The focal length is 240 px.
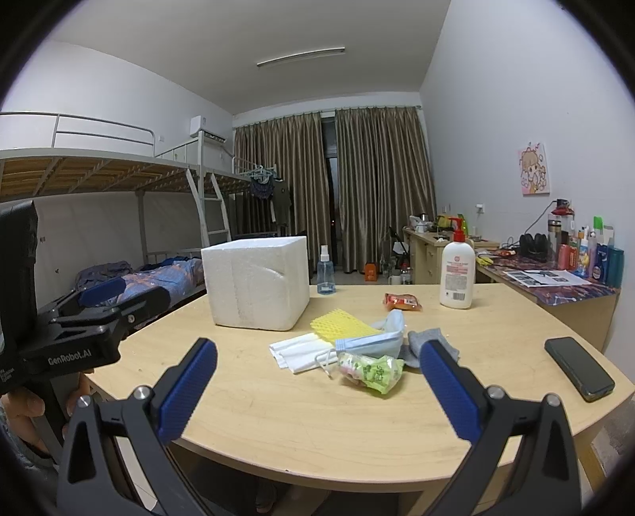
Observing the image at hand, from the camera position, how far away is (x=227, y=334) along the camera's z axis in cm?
43.2

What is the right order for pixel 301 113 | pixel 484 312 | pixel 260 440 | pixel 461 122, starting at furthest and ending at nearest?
pixel 301 113 → pixel 461 122 → pixel 484 312 → pixel 260 440

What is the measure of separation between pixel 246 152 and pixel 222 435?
14.527 ft

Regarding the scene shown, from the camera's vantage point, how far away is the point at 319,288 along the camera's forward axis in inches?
25.72

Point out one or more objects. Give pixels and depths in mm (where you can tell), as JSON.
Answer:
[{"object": "red snack packet", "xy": [401, 302], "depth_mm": 493}, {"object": "white folded cloth", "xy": [299, 351], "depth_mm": 354}, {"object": "green tissue pack", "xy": [370, 370], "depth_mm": 261}, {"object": "black phone", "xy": [579, 368]}, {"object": "lotion pump bottle", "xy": [456, 274], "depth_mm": 459}, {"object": "white foam box", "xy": [258, 282], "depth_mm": 424}]

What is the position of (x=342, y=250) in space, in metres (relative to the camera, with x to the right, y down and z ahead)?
(0.402, -0.329, 3.962)

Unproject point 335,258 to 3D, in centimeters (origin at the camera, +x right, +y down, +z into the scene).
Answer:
(29.0, -19.0, 404.3)

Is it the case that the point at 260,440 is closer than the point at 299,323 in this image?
Yes

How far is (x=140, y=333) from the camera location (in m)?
0.419

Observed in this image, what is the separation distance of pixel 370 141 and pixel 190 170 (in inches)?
108.43

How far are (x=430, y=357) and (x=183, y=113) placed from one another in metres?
3.865

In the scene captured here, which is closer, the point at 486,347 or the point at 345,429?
the point at 345,429

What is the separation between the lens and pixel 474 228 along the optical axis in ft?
6.410

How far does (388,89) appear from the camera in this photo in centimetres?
306.7

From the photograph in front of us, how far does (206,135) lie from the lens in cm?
304.3

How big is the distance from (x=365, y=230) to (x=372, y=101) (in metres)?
2.204

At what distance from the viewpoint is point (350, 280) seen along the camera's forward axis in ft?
11.450

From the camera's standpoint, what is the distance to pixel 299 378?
0.986ft
